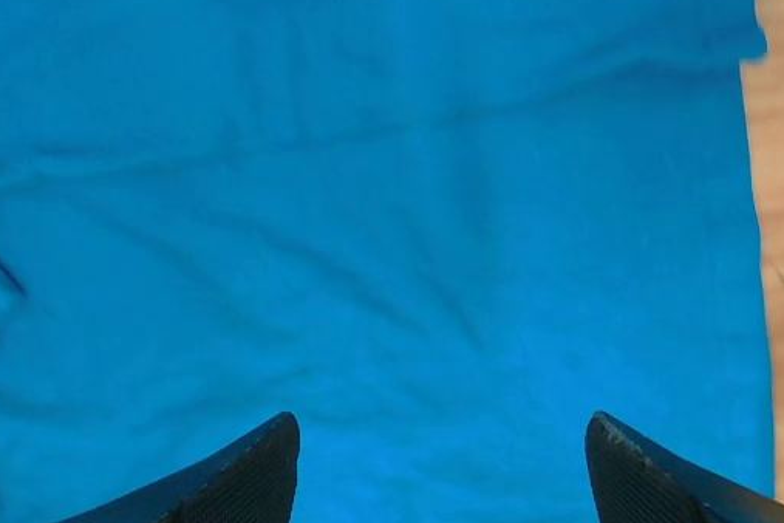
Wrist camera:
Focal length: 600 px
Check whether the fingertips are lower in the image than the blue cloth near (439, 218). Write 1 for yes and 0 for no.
1
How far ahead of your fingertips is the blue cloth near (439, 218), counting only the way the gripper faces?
13.8 centimeters
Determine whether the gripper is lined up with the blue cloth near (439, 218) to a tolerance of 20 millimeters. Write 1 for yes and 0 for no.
0
